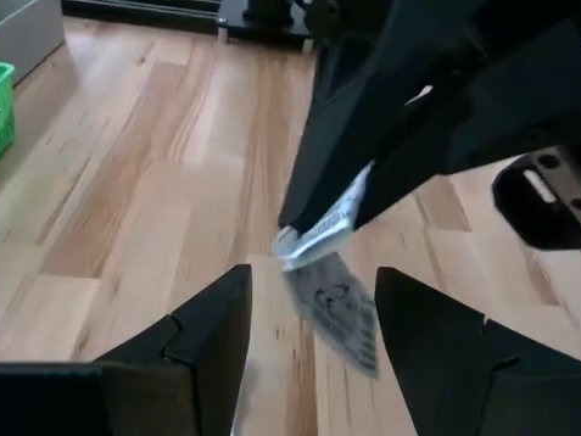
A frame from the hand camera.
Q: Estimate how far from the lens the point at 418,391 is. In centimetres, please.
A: 8.2 cm
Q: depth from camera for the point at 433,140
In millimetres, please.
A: 93 mm
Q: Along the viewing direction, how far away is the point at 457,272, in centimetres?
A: 28.6 cm
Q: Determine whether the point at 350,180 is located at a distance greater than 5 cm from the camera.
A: yes
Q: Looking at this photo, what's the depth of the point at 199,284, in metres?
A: 0.247 m
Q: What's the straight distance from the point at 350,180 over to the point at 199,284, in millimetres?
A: 183 mm
